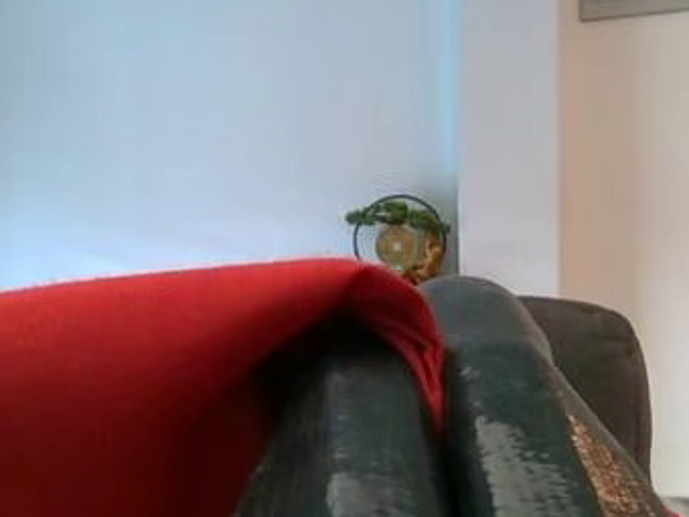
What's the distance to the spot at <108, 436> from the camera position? It's 6.7 cm away.
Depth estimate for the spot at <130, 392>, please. About 6.6 cm.
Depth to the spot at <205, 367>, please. About 6.7 cm.
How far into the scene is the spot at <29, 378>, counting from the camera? 6.8 cm.
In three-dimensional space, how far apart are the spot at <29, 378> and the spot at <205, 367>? That's roughly 1.6 cm.
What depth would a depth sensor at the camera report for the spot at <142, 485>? Roughly 6.9 cm from the viewpoint.
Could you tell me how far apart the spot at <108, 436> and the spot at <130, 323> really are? Best guess: 1.0 cm.
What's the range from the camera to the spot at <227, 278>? Depth: 7.1 cm.
